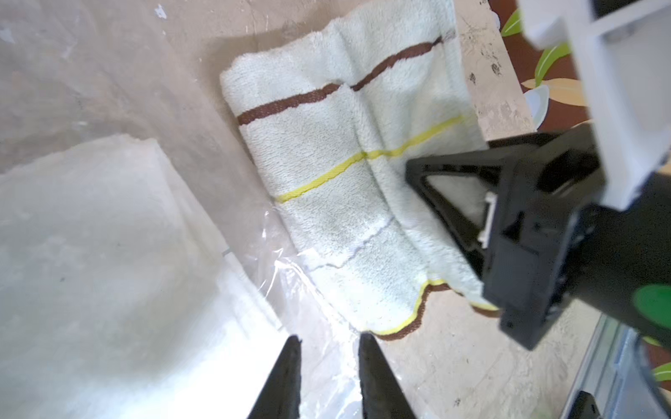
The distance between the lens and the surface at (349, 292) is 19 centimetres.
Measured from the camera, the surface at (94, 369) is 11 centimetres away.
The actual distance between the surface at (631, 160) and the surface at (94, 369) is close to 21 centimetres.
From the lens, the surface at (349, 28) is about 18 centimetres away.
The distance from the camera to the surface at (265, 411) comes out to 7 centimetres.
